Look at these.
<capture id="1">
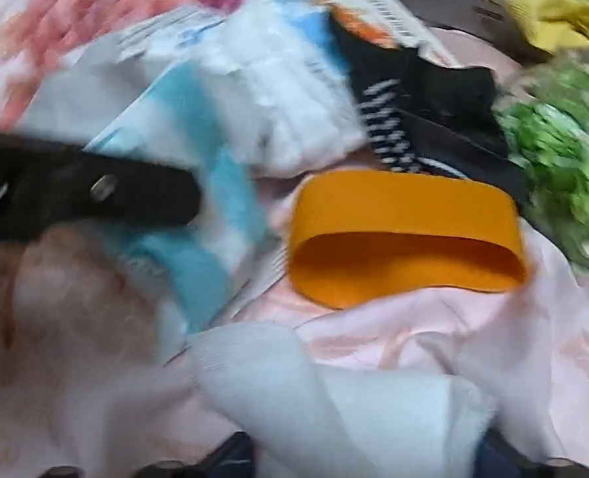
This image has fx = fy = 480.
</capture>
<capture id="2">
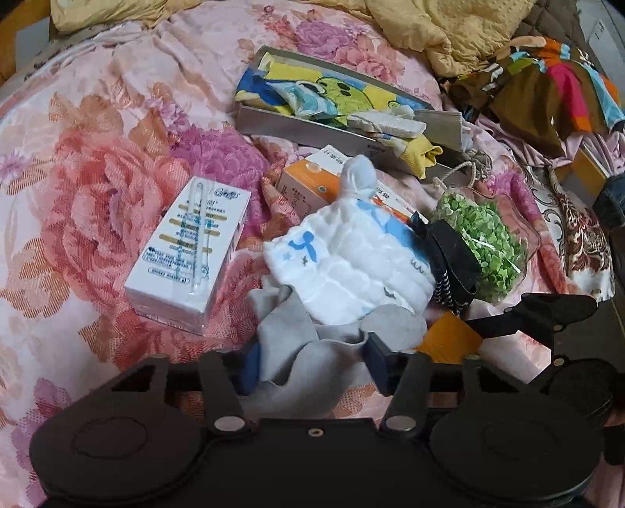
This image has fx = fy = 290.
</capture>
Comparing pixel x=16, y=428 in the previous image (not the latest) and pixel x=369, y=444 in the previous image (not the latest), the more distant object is pixel x=16, y=428 in the previous image (not the latest).
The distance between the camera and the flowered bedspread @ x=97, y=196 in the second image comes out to 13.9 centimeters.
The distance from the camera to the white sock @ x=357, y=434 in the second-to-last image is 12.0 centimeters.
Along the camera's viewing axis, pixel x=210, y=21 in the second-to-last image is 31.1 centimeters out.
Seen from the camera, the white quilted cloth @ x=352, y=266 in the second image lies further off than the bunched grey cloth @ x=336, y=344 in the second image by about 4.6 centimeters.
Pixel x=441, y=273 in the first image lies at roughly 18.6 centimeters from the camera.
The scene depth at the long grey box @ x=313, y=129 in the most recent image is 30.2 centimeters.
